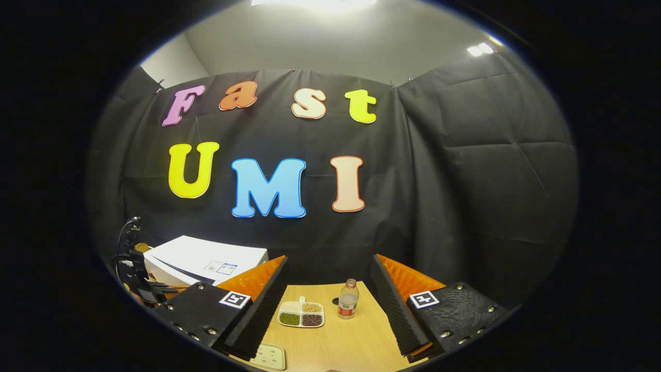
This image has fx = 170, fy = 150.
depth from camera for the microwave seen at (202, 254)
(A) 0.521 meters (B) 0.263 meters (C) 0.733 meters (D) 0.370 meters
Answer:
D
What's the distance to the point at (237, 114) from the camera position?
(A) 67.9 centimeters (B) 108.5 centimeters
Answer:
A
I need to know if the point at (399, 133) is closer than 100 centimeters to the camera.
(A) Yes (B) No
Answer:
A
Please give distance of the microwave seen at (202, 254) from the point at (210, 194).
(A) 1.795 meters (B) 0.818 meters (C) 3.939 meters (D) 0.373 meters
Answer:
D
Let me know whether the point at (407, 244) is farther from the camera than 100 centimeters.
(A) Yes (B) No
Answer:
B
